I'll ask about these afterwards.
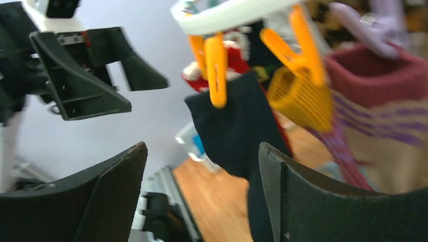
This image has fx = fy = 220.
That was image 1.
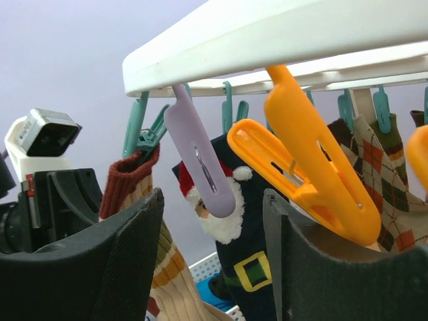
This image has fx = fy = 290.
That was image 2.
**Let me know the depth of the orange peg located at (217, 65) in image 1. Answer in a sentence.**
The estimated depth of the orange peg located at (217, 65) in image 1 from the camera is 18.3 cm.

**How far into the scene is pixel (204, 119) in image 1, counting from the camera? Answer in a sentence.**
Pixel (204, 119) in image 1 sits 21.8 cm from the camera.

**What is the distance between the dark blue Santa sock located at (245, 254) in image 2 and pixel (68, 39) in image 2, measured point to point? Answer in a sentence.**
The distance from the dark blue Santa sock located at (245, 254) in image 2 to pixel (68, 39) in image 2 is 56.6 cm.

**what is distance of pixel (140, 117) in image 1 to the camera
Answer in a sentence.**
The depth at pixel (140, 117) in image 1 is 74.8 cm.

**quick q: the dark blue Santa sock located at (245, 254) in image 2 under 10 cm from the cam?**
No

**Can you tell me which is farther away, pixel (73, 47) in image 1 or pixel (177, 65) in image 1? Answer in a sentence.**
Of the pair pixel (73, 47) in image 1 and pixel (177, 65) in image 1, the one farther out is pixel (177, 65) in image 1.

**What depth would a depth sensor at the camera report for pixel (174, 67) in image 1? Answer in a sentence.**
The range from the camera to pixel (174, 67) in image 1 is 73.4 cm.

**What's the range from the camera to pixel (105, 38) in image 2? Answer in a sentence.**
Pixel (105, 38) in image 2 sits 61.1 cm from the camera.

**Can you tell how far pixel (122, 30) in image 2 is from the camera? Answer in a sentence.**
The distance from the camera to pixel (122, 30) in image 2 is 61.5 cm.

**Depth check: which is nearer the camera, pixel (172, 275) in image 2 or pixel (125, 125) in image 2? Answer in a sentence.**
Out of pixel (172, 275) in image 2 and pixel (125, 125) in image 2, closest to the camera is pixel (172, 275) in image 2.

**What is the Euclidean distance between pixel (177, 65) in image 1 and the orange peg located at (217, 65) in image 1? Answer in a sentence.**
distance from pixel (177, 65) in image 1 to the orange peg located at (217, 65) in image 1 is roughly 58.3 cm

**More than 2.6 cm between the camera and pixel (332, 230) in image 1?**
Yes

